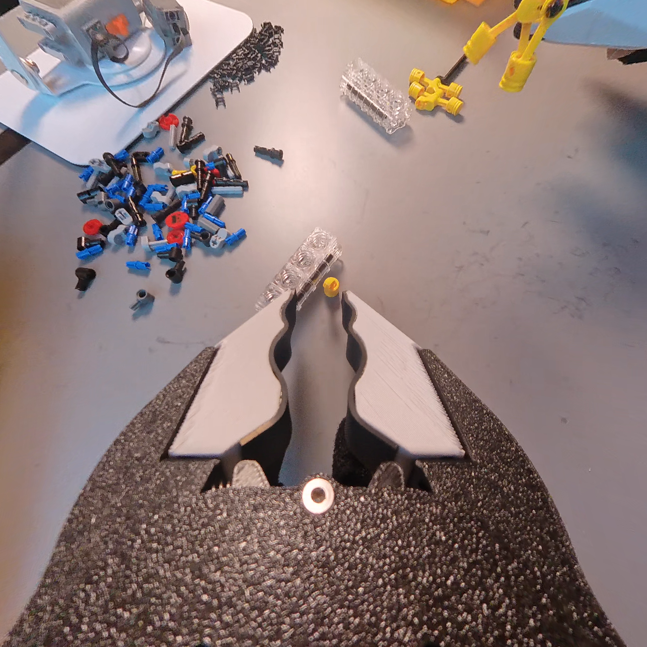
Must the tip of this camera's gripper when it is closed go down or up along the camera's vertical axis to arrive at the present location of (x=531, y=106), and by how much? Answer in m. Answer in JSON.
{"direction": "up", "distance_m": 0.166}

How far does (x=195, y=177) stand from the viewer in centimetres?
20.5

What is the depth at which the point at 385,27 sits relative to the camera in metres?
0.266

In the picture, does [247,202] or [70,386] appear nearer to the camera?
[70,386]

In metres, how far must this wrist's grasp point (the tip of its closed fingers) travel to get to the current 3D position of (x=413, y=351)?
0.070

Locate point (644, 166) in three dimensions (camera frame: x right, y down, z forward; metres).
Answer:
(0.240, -0.118, 0.203)

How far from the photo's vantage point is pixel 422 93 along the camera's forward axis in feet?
0.747

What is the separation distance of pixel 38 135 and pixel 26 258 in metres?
0.118

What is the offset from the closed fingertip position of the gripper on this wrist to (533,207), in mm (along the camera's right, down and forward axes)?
(151, -69, 42)

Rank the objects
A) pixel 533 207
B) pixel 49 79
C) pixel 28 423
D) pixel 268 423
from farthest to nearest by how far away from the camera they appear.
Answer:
pixel 49 79 > pixel 533 207 > pixel 28 423 > pixel 268 423

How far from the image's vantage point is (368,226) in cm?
19.4

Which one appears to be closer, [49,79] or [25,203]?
[25,203]

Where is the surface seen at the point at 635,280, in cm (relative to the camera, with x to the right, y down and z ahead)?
(20.0, -2.8, 17.5)

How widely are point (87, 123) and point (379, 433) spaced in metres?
0.332

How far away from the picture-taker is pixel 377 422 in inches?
2.78

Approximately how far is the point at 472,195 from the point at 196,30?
310 mm

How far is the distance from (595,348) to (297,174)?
230 millimetres

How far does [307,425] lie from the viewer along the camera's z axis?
0.153 meters

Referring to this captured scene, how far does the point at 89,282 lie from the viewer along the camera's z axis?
0.185 m

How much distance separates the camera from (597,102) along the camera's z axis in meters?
0.225

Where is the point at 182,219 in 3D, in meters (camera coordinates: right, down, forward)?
(-0.101, -0.075, 0.194)

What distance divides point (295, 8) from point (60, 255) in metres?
0.330

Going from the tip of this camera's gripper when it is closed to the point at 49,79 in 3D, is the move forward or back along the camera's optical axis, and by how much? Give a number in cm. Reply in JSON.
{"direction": "forward", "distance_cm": 8.9}

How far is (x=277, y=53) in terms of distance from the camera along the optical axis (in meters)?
0.257

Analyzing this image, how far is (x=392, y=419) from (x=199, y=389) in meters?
0.055

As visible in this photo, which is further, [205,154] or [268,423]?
[205,154]

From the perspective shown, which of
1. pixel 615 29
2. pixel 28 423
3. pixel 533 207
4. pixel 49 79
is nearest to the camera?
pixel 615 29
